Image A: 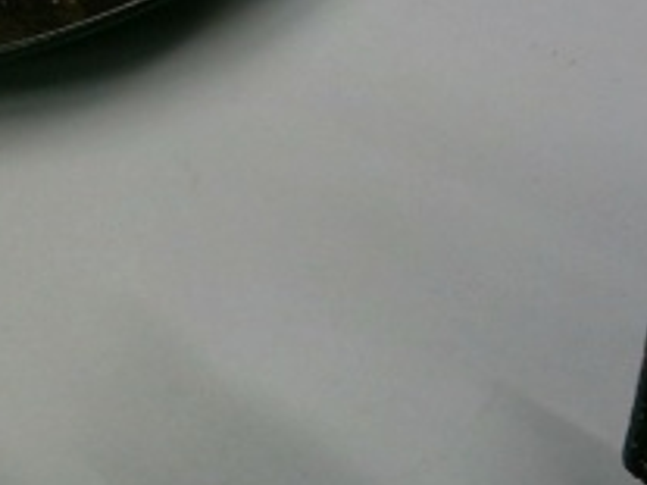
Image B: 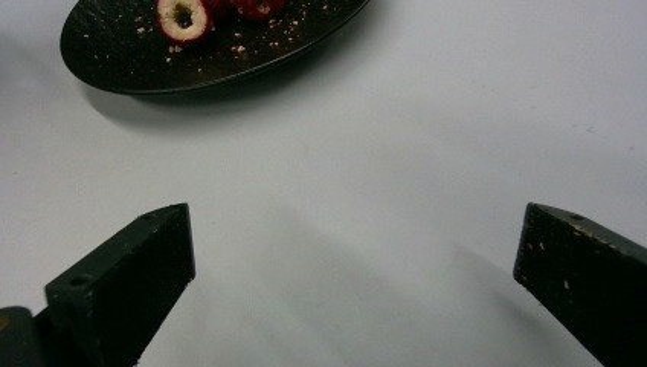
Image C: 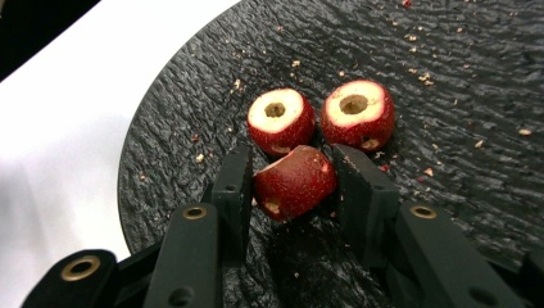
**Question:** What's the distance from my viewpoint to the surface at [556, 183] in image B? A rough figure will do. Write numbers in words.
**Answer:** Five inches.

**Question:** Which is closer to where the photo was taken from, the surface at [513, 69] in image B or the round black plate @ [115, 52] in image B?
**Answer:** The surface at [513, 69] in image B.

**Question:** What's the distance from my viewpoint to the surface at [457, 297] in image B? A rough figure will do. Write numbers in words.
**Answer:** Four inches.

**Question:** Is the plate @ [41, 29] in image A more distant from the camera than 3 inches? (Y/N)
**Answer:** Y.

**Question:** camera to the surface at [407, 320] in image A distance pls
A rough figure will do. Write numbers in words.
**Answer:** Five inches.

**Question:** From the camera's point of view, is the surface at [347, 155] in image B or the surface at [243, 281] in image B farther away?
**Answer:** The surface at [347, 155] in image B.

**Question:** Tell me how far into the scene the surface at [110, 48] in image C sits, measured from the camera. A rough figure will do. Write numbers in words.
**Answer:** Twelve inches.

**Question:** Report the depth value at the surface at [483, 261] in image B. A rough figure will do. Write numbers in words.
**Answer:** Four inches.

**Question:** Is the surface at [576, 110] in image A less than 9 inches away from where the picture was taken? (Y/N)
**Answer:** Y.

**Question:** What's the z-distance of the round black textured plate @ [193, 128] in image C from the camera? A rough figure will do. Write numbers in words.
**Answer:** Six inches.

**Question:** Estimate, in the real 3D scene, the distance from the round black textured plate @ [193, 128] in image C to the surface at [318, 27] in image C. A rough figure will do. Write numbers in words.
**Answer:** Four inches.

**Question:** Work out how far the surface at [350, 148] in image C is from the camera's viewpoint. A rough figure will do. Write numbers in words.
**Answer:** Four inches.

